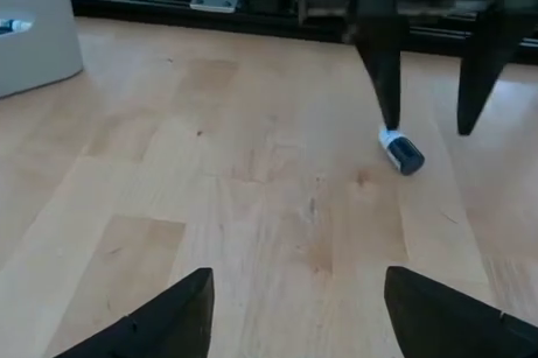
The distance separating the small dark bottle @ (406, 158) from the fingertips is 0.20 meters.
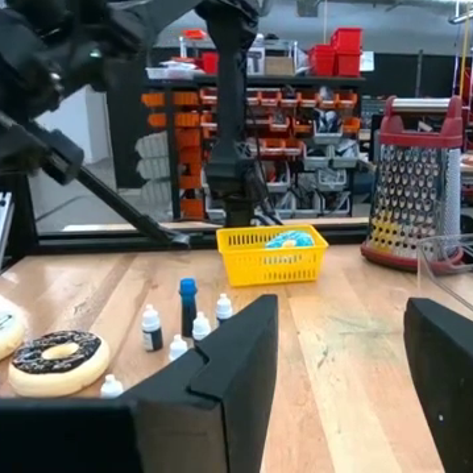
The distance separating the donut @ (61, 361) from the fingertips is 0.35 meters.
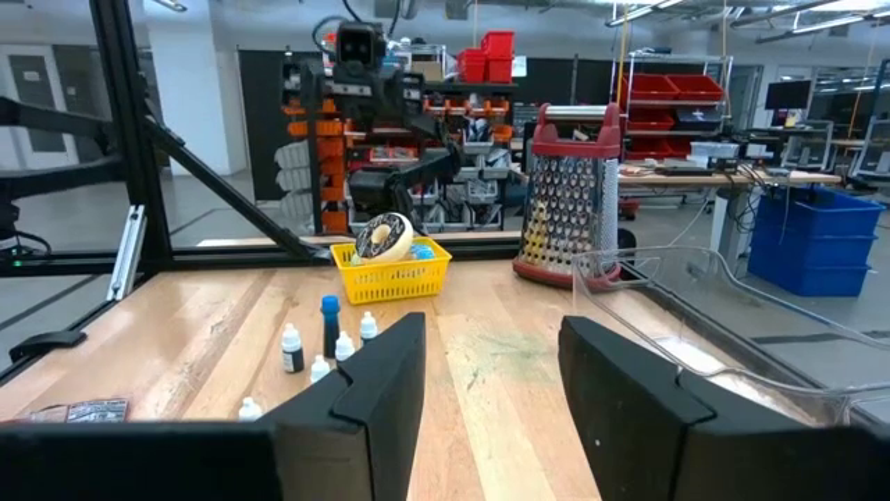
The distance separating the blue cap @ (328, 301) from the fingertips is 0.37 meters.
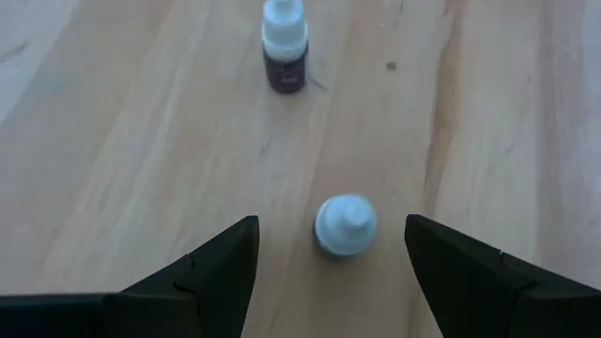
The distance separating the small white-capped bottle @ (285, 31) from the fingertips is 0.07 meters.
